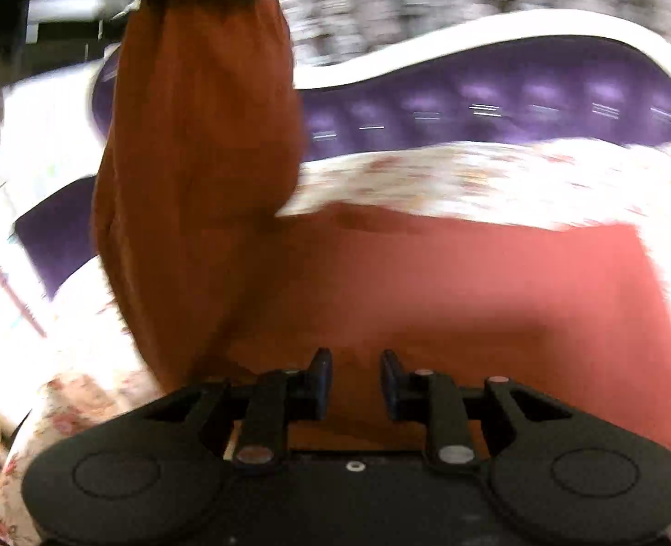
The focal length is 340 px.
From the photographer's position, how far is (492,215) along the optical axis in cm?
27.9

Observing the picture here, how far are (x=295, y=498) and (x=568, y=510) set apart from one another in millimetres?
44

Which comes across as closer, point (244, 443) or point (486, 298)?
point (244, 443)

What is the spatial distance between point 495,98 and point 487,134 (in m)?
0.058

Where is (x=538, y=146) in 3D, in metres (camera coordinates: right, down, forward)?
(0.279, -0.176, 0.391)

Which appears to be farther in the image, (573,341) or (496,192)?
(496,192)

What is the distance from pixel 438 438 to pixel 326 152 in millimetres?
617

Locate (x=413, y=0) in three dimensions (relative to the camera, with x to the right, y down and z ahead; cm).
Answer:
(12.3, -46.2, 43.3)

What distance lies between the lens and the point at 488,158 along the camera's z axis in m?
0.397

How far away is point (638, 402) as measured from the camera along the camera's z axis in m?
0.104

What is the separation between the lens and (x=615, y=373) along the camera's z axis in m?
0.121

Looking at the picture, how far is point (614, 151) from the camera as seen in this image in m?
0.323

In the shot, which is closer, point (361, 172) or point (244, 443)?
point (244, 443)

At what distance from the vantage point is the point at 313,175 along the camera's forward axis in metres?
0.539

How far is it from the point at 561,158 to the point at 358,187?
10.60 inches

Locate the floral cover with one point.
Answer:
(508, 174)

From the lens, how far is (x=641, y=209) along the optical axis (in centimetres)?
21.2

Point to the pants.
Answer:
(464, 294)

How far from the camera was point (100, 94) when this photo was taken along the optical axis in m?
0.607
